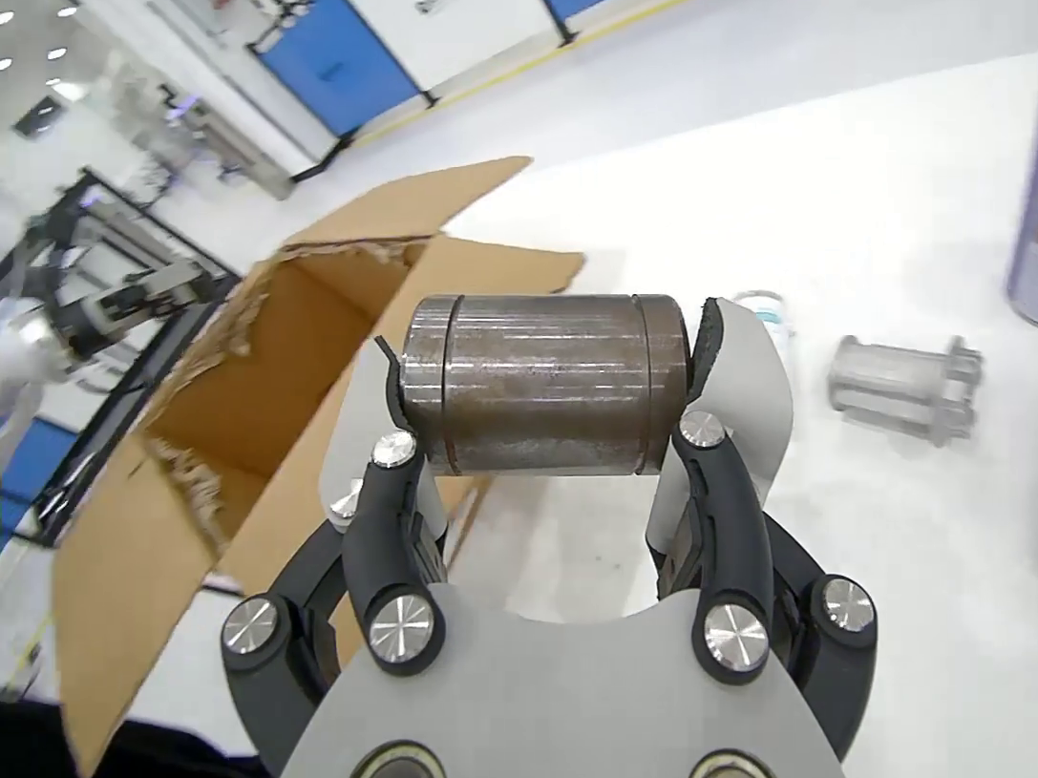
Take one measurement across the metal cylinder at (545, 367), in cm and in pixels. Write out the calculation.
Physical span ≈ 4.4 cm
Endpoints: (545, 296), (545, 472)
Span in the image = 472 - 296 = 176 px
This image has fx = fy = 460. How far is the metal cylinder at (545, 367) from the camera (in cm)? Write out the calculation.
Depth = focal length × physical span / span in the image = 460 × 4.4 / 176 = 11.5 cm
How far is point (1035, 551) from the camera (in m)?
0.19
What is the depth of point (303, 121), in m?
4.35
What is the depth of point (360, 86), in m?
3.88
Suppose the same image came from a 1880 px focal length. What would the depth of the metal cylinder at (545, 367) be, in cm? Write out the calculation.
Depth = focal length × physical span / span in the image = 1880 × 4.4 / 176 = 47.0 cm
